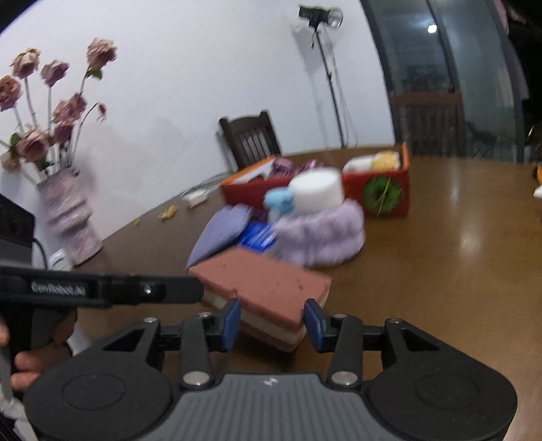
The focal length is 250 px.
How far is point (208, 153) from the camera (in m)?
0.998
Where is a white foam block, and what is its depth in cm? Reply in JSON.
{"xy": [317, 189], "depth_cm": 26.1}
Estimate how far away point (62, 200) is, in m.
0.445
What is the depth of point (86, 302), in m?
0.101
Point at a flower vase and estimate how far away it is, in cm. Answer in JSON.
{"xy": [66, 209], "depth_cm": 45.5}
